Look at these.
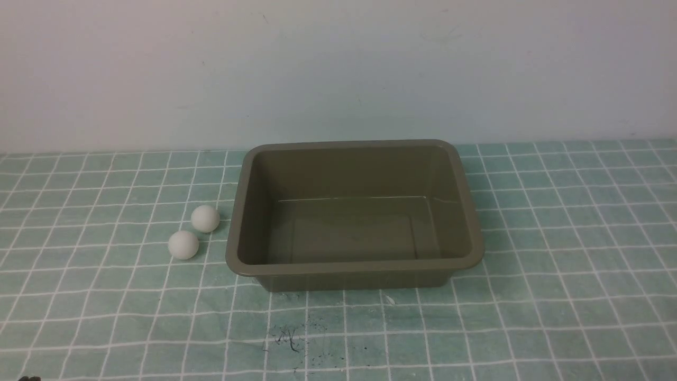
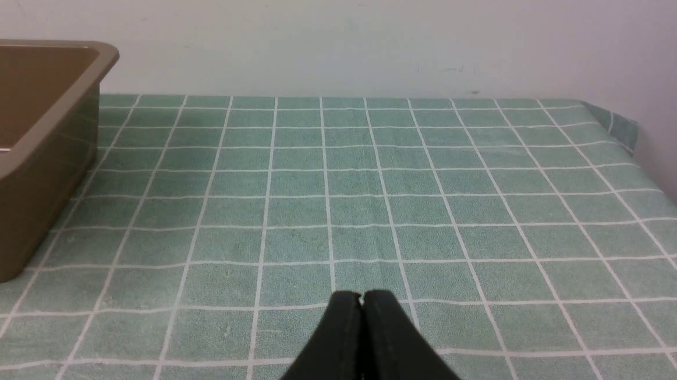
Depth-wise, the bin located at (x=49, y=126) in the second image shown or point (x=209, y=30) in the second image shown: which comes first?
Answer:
The bin located at (x=49, y=126) in the second image shown
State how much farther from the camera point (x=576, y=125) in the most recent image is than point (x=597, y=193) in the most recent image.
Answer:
~11 centimeters
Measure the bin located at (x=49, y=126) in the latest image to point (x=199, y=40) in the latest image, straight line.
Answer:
~28 centimeters
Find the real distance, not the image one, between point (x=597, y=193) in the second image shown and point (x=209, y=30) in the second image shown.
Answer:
~42 centimeters
